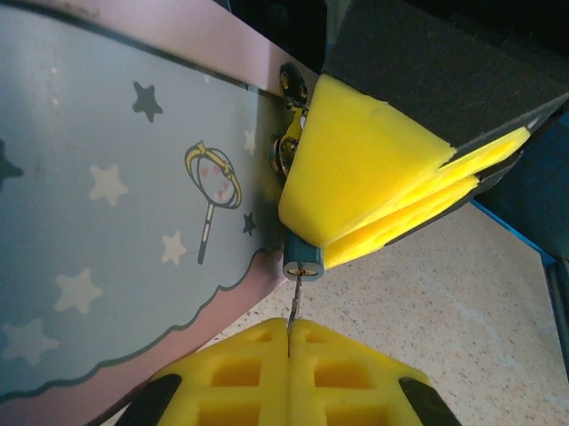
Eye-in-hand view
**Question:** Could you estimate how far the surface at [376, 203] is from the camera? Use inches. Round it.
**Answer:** Roughly 3 in

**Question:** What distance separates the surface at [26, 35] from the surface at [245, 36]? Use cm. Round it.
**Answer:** Roughly 4 cm

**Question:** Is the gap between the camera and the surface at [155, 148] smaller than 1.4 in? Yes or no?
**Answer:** No

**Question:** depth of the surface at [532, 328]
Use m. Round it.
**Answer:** Roughly 0.37 m

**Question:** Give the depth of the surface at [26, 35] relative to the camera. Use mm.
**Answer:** Roughly 44 mm

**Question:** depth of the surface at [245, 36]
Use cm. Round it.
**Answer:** Roughly 7 cm

